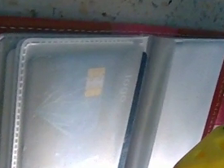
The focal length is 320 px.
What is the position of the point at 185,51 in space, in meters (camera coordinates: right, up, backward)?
(0.034, 0.015, -0.147)

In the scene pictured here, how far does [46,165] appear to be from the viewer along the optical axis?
0.371ft

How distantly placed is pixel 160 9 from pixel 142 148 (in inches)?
2.52

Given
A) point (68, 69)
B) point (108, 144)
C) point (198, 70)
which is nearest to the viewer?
point (68, 69)

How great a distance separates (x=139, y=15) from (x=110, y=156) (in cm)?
6.2

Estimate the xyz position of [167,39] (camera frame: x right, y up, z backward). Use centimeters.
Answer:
(2.3, 1.9, -13.6)

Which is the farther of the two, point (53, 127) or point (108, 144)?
point (108, 144)

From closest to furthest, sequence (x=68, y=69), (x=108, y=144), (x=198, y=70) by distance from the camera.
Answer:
(x=68, y=69), (x=108, y=144), (x=198, y=70)

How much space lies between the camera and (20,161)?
105 mm

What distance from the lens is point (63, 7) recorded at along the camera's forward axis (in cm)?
10.9

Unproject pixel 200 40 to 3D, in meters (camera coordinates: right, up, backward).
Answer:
(0.043, 0.021, -0.155)

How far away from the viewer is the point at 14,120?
98 mm

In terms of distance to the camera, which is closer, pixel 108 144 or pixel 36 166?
pixel 36 166

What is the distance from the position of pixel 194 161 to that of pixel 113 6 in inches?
2.71

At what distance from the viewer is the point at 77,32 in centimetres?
10.9

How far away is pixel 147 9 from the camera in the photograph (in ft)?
0.45

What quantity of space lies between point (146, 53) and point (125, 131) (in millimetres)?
35

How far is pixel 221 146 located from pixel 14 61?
0.09 meters

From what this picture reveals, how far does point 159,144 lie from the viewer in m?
0.16

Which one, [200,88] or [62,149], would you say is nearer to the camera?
[62,149]

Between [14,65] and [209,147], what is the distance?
8.5 centimetres

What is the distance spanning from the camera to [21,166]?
10.6 centimetres

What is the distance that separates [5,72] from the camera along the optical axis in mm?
93
